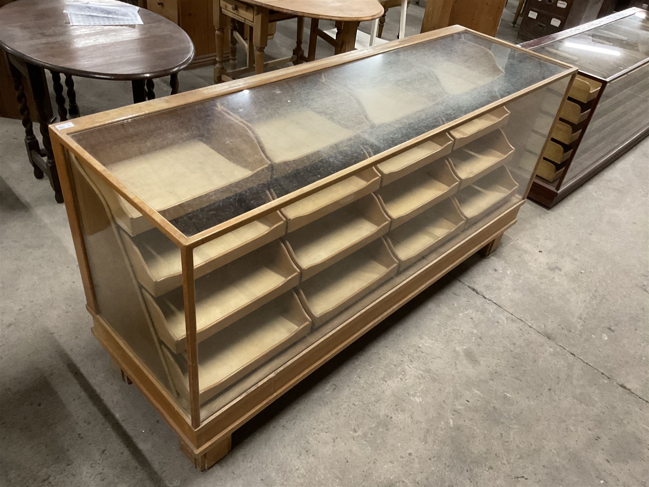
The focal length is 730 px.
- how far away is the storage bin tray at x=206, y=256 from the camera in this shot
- 1.61 meters
